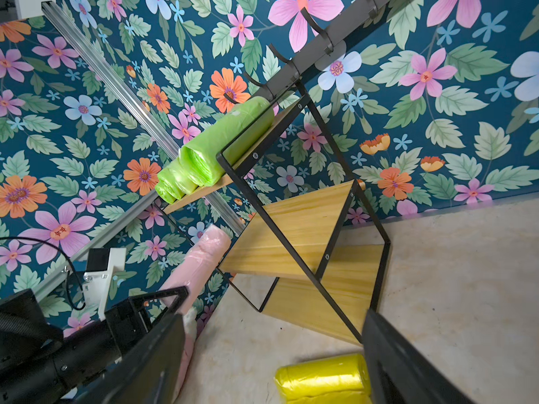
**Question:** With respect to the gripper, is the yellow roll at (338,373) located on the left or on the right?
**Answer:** Right.

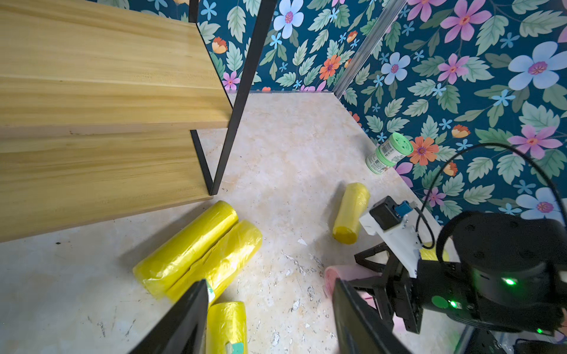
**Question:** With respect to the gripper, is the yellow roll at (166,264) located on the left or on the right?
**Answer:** Left.

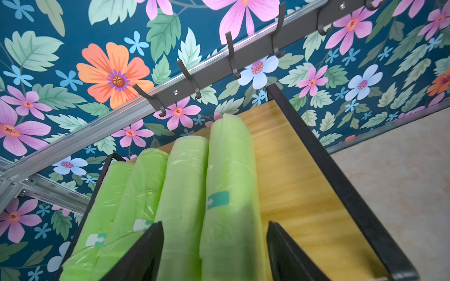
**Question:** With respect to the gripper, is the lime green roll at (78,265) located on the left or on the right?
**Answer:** Left.

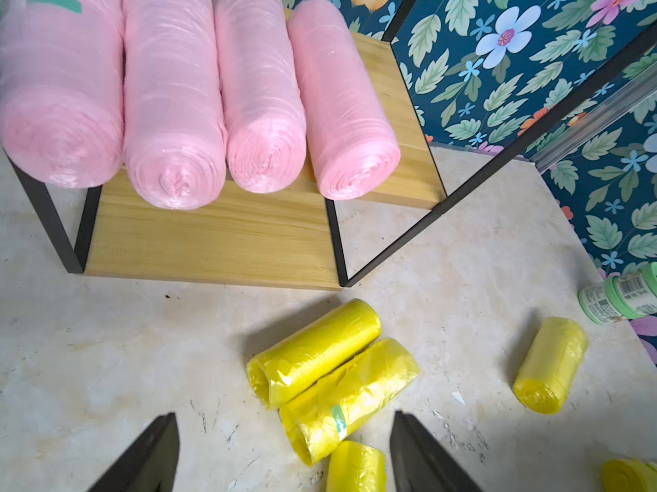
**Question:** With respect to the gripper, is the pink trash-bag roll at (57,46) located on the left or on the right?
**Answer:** Left.

